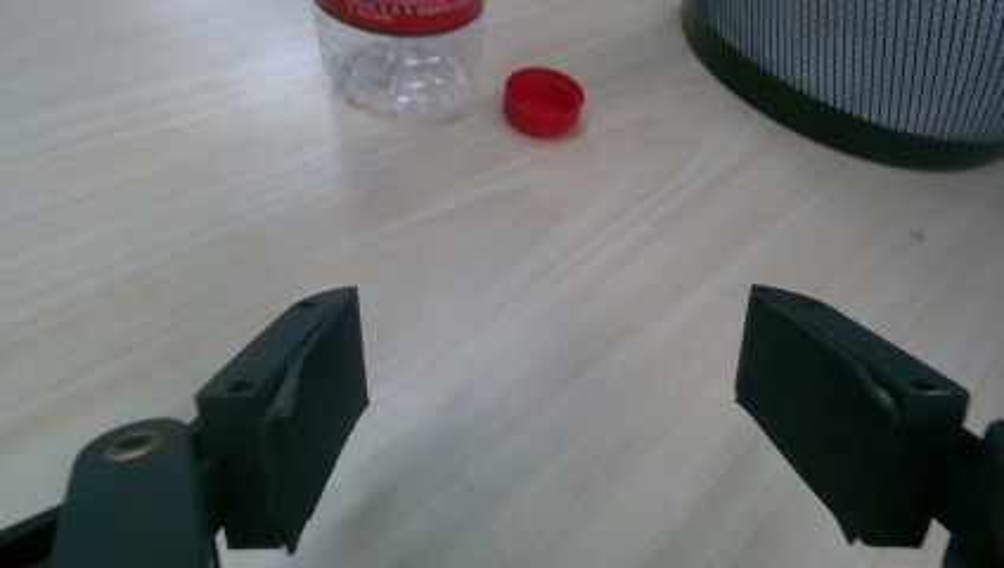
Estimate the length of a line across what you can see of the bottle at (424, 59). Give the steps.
Physical span ~ 6.0 cm
Edges: (323, 59), (479, 59)
Span in pixels = 479 - 323 = 156 px
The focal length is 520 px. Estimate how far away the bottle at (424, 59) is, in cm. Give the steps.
Distance = focal length * physical span / span in pixels = 520 * 6.0 / 156 = 20.0 cm
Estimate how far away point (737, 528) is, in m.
0.134
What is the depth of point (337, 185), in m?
0.181
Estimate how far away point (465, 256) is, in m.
0.171
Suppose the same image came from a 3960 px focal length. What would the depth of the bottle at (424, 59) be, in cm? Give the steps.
Distance = focal length * physical span / span in pixels = 3960 * 6.0 / 156 = 152.3 cm
